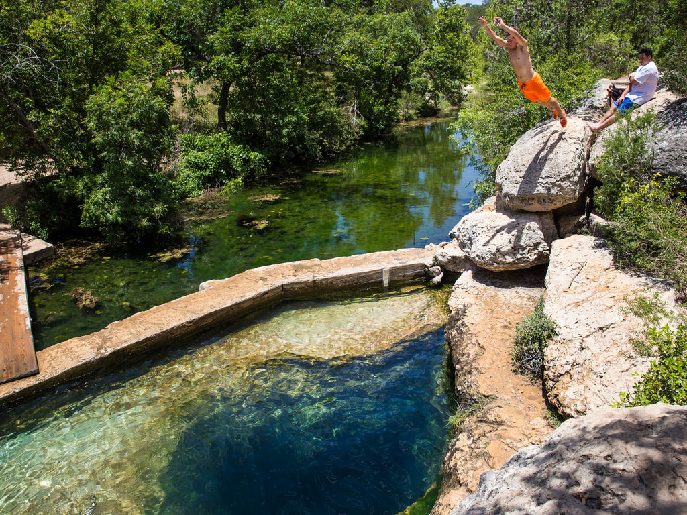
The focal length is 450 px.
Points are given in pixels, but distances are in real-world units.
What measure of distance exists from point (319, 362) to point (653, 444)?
14.9 ft

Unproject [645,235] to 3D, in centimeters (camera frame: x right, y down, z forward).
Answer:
(353, -26, 531)

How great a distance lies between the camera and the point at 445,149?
2186cm

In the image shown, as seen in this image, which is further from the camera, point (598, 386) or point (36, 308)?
point (36, 308)

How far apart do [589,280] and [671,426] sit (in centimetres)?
306

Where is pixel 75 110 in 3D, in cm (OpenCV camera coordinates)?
(-618, -338, 1045)

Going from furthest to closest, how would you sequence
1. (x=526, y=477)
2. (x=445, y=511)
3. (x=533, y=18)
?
(x=533, y=18)
(x=445, y=511)
(x=526, y=477)

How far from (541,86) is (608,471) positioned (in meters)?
5.05

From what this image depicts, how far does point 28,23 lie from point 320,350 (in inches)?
371

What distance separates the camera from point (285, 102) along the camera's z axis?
16.7m

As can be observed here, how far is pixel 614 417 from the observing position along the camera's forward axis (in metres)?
3.19

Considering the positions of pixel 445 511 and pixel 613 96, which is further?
pixel 613 96

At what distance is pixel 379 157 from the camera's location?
20812mm

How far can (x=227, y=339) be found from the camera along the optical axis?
7.32m

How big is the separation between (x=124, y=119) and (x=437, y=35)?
2036 centimetres

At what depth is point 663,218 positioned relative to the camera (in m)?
5.30

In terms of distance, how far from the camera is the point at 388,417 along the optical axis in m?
5.57

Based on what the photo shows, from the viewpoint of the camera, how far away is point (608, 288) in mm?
5344

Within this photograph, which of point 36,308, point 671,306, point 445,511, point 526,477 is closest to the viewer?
point 526,477

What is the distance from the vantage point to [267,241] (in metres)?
11.3

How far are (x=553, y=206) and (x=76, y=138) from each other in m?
10.2

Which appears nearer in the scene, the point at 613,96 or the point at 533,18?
the point at 613,96

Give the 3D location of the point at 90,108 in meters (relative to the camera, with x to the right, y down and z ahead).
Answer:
(-5.44, -3.20, 9.76)
